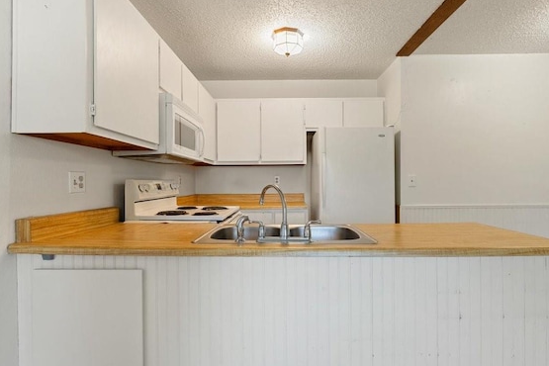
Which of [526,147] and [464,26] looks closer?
[464,26]

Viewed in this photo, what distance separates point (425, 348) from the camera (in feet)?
3.64

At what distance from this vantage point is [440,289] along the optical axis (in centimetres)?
111

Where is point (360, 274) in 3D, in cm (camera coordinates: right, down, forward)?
(32, 34, 112)

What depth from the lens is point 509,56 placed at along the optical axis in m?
2.88

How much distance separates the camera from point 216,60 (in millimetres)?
3023

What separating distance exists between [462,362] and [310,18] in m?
2.19

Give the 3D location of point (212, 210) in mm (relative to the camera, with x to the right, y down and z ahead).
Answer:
(-524, 231, 2619)

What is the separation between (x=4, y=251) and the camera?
115 centimetres

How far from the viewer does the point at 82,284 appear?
115cm

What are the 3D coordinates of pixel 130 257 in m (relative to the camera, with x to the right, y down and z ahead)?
(-0.54, 0.28, 1.17)

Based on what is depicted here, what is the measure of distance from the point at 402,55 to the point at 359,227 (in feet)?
6.58

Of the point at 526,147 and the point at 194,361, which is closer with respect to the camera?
the point at 194,361

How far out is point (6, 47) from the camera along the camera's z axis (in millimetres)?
1158

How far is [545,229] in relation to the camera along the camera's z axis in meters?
2.87

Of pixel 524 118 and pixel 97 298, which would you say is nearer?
pixel 97 298

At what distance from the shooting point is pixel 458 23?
233 centimetres

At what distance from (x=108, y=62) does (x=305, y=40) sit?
5.64 feet

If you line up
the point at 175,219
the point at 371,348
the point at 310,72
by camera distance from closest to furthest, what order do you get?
the point at 371,348
the point at 175,219
the point at 310,72

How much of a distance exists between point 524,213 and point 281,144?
8.02 ft

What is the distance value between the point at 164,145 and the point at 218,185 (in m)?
1.87

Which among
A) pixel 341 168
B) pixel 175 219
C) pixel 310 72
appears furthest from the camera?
pixel 310 72

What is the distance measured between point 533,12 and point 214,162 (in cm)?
290
